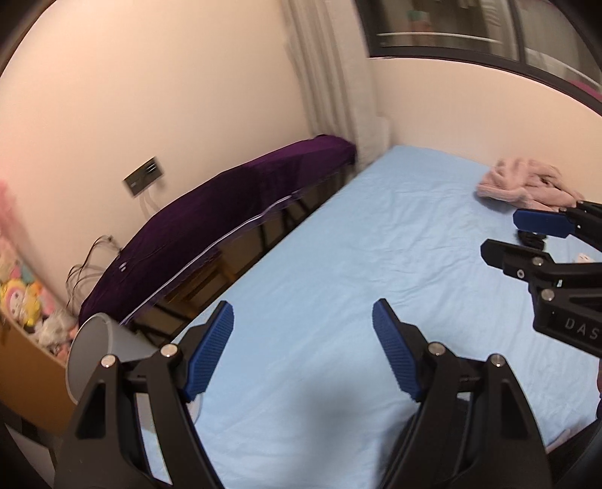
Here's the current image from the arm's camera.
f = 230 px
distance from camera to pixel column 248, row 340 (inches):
21
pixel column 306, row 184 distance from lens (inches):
39
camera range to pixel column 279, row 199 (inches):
37
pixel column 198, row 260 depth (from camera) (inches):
31
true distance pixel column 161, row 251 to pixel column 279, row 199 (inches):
20
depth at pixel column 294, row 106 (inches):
45
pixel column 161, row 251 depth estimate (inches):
28
